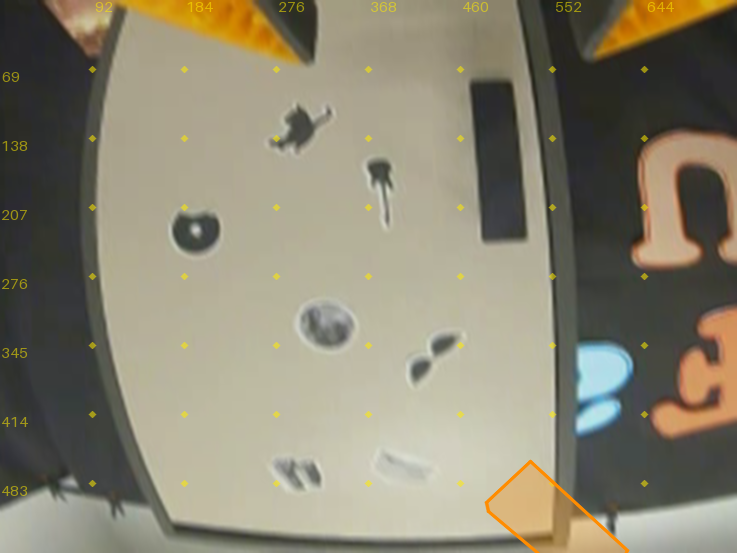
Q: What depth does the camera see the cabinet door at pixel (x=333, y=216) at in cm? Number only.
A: 39.9
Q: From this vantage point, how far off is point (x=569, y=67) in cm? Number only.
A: 90.1
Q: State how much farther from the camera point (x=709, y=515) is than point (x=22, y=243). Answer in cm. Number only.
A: 21.6
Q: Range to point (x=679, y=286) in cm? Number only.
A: 86.5
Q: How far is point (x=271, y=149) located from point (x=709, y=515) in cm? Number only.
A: 188.3
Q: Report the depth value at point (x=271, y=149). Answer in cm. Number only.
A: 40.0
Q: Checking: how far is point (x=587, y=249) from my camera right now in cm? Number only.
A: 89.1
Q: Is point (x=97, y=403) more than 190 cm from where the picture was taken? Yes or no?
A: no
